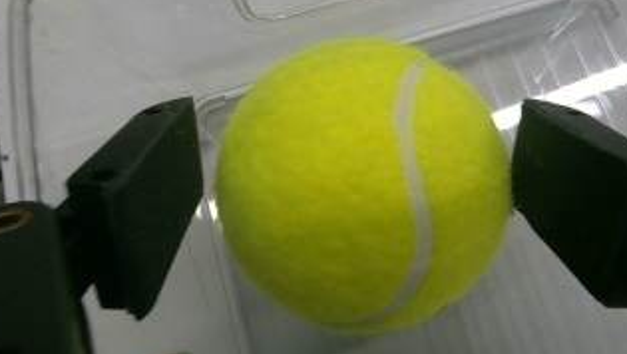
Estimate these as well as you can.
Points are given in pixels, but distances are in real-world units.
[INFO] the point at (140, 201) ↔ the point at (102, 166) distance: 0.9cm
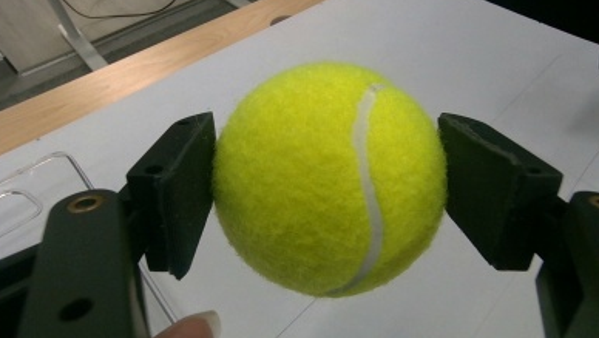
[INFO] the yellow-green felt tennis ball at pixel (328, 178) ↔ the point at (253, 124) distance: 2.6cm
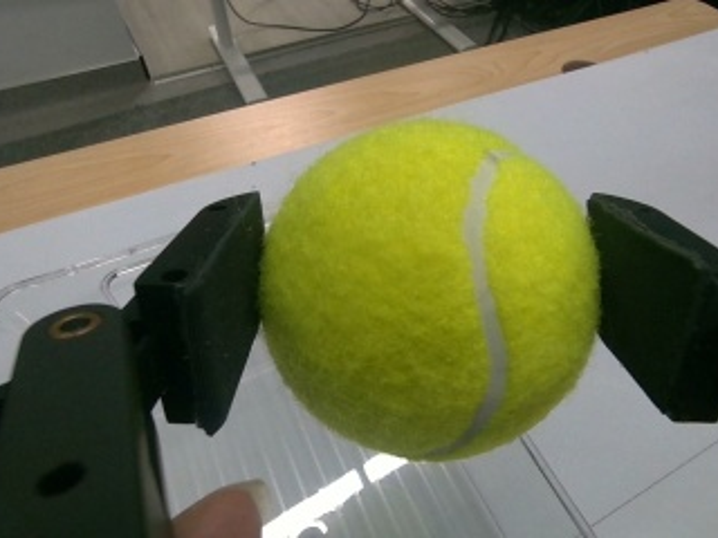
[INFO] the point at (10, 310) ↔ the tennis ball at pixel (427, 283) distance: 20.3cm
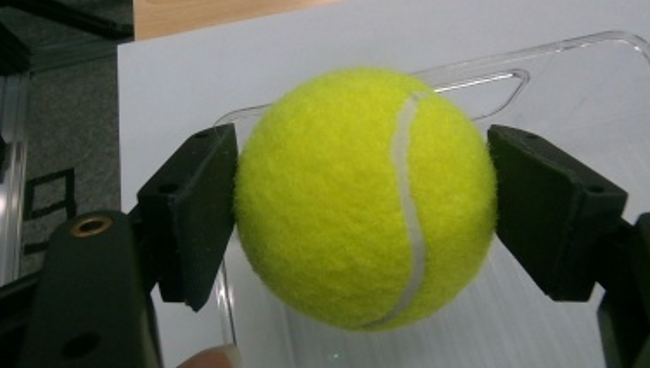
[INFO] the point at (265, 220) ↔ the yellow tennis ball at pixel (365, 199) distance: 2.6cm
